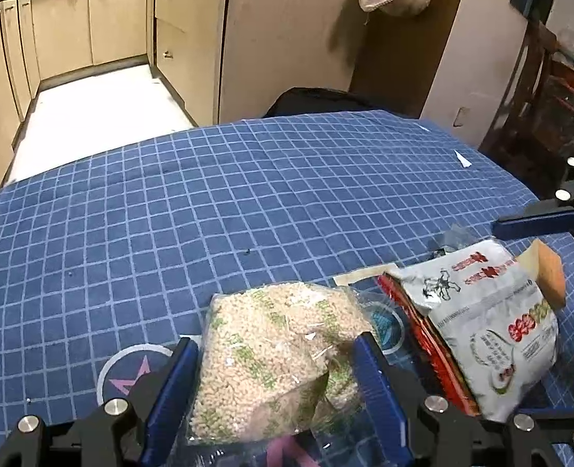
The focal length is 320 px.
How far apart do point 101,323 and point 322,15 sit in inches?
41.78

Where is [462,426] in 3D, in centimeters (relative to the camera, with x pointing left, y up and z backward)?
(-4.3, -4.5, -5.8)

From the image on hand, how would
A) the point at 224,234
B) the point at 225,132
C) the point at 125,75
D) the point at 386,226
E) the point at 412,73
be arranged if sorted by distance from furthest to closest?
the point at 125,75
the point at 412,73
the point at 225,132
the point at 386,226
the point at 224,234

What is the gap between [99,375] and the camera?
0.341 feet

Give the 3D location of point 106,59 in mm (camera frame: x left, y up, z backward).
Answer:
(1224, 1253, -1718)

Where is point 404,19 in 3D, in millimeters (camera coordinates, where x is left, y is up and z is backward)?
(-378, 701, -809)

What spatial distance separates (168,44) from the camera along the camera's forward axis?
1.281 m

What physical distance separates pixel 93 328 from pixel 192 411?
0.065 meters

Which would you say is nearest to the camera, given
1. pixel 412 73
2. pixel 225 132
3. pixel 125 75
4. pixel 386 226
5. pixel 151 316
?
pixel 151 316

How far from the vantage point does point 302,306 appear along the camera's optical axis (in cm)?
11.1

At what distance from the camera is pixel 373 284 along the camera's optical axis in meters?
0.162

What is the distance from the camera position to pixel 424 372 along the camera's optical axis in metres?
0.128

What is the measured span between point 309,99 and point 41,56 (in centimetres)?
194.5

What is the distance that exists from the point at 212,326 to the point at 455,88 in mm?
1208

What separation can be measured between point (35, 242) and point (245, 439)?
15.8 cm

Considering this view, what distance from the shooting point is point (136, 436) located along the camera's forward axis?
5.7cm

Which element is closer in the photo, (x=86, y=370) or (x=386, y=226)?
(x=86, y=370)

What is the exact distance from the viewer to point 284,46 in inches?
34.72

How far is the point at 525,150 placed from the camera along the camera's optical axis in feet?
4.401

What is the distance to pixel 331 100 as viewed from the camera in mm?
895

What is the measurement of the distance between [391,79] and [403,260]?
1.010 meters

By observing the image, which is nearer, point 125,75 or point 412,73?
point 412,73

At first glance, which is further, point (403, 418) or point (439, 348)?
point (439, 348)
